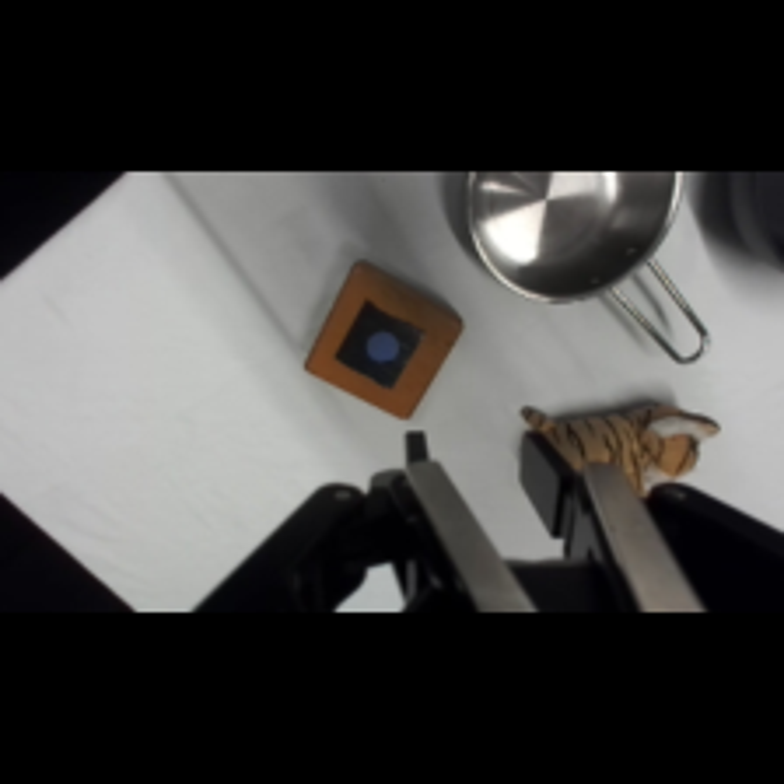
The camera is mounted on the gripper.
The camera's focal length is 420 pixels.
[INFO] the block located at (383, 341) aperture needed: 8.8 centimetres
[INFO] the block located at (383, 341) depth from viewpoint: 30.5 centimetres
